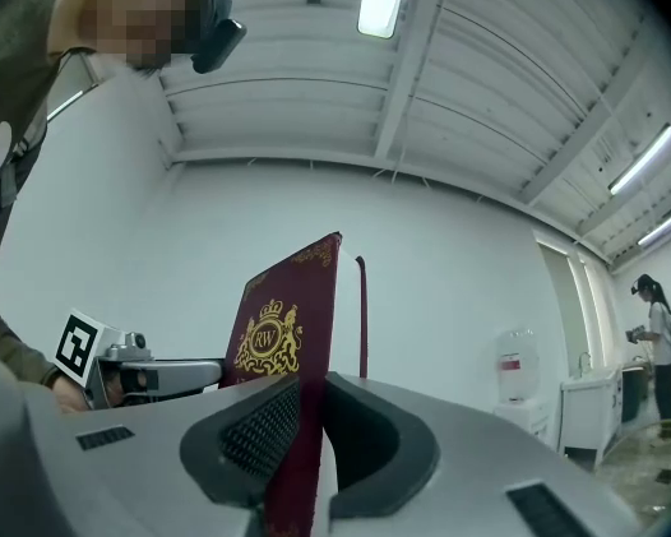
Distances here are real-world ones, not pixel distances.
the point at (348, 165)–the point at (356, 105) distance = 52 cm
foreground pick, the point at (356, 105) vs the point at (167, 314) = the point at (167, 314)
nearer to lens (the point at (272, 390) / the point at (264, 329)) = the point at (272, 390)
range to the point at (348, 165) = 168 cm
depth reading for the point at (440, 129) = 142 cm
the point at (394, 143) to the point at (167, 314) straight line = 220 cm
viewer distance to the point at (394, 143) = 157 cm
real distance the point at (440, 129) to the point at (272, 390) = 208 cm
